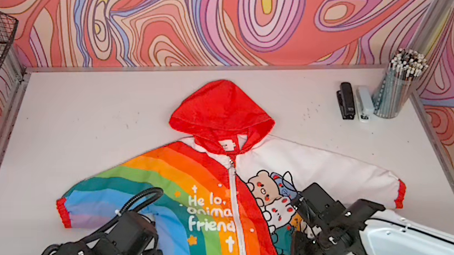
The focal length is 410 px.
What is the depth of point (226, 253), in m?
0.862
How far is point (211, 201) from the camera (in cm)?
95.0
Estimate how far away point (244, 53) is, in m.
1.233
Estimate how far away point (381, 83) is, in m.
1.067
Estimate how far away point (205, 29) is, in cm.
116.9
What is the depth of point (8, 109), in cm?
118.9
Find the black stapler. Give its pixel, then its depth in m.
(345, 95), 1.114 m
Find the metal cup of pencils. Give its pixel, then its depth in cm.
(390, 92), 104.7 cm
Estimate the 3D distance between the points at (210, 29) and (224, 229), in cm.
56.4
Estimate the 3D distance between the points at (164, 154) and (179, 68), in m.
0.342
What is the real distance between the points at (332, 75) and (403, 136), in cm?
27.0
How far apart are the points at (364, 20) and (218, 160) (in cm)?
57.4
